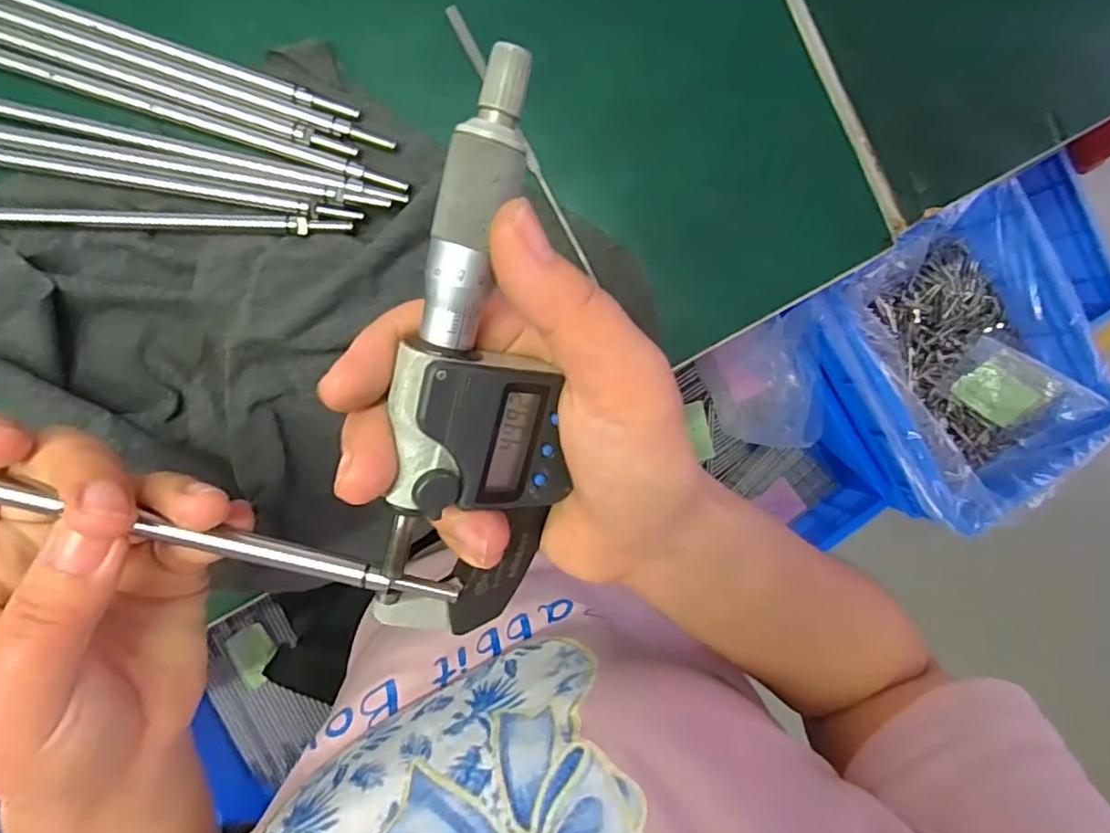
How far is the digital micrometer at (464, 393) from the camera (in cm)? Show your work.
Edge pixels: (499, 41), (468, 633)
True span ≈ 15.9 cm
Span in pixels = √((499 - 468)² + (633 - 41)²) = 593 px
Focal length ≈ 590 px
Distance = focal length · true span / span in pixels = 590 · 15.9 / 593 = 15.8 cm
